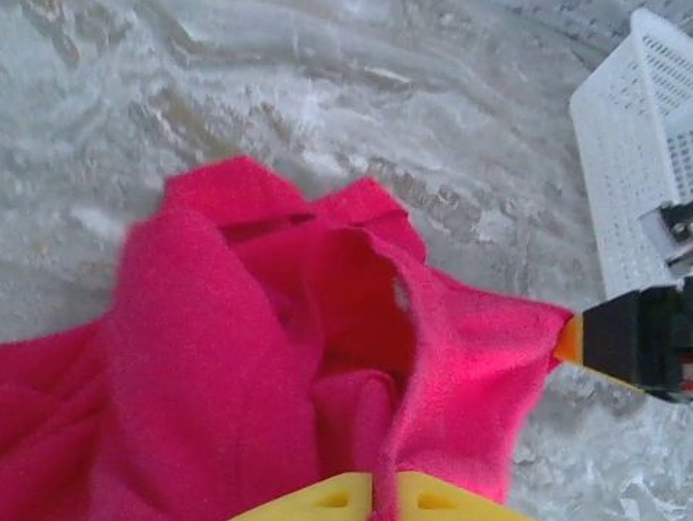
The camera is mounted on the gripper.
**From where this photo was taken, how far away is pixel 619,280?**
roughly 0.545 meters

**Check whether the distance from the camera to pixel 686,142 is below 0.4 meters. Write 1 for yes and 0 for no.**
0

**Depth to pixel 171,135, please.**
roughly 0.340 meters

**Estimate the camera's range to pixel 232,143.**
roughly 0.362 meters

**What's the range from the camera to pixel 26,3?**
roughly 0.313 meters

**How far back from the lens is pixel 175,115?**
roughly 0.346 meters

